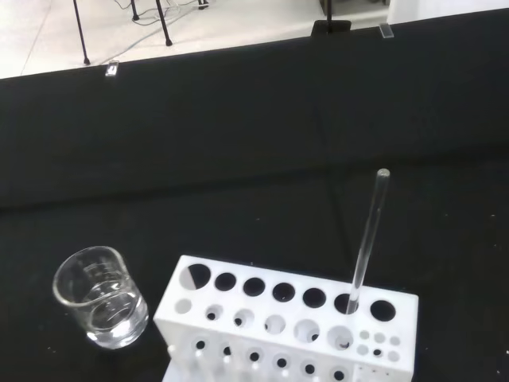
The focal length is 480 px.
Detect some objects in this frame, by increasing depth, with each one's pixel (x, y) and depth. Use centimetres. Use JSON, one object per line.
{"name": "glass stirring rod", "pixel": [382, 175], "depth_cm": 31.4}
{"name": "white test tube rack", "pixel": [217, 321], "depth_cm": 43.4}
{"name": "clear glass beaker", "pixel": [95, 284], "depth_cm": 51.5}

